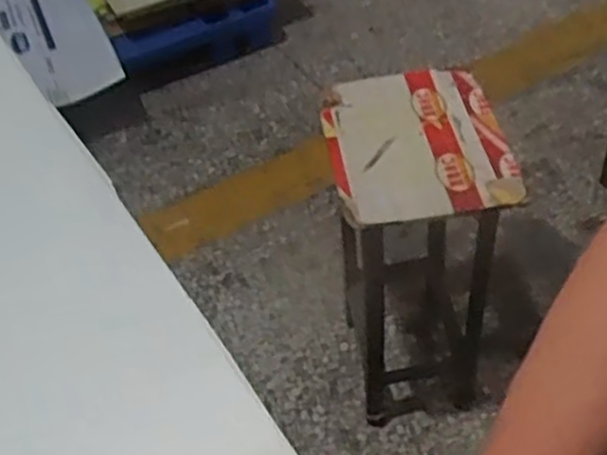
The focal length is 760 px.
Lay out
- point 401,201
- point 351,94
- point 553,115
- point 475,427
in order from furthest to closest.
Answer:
point 553,115
point 475,427
point 351,94
point 401,201

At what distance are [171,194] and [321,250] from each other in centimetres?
38.7

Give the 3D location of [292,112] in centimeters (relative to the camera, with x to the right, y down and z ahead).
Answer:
(-2.5, -27.8, 184.1)

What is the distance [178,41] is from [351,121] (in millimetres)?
1032

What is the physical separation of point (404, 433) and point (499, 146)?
0.556 meters

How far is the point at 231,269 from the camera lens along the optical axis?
5.121ft

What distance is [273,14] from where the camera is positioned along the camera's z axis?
202.2cm

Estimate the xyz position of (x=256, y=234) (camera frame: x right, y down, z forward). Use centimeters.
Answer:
(-9.7, 1.4, 159.1)

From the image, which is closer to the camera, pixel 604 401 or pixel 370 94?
pixel 604 401

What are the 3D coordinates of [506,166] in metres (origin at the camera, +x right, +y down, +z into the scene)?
(0.255, -0.077, 0.949)

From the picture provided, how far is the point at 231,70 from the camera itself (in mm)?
1966

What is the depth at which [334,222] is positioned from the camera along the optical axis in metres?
1.599

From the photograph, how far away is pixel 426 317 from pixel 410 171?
0.552 meters

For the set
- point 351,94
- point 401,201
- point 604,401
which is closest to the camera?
point 604,401

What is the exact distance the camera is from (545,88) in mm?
1843

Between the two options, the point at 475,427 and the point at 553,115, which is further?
the point at 553,115

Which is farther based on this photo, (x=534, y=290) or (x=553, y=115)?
(x=553, y=115)

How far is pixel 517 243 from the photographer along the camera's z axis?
1.497 meters

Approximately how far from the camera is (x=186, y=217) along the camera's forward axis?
1.716 meters

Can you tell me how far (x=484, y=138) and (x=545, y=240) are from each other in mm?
597

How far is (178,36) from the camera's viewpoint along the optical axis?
75.56 inches

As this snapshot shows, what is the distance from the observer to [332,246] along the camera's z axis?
1.583 metres

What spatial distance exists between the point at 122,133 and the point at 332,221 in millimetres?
586
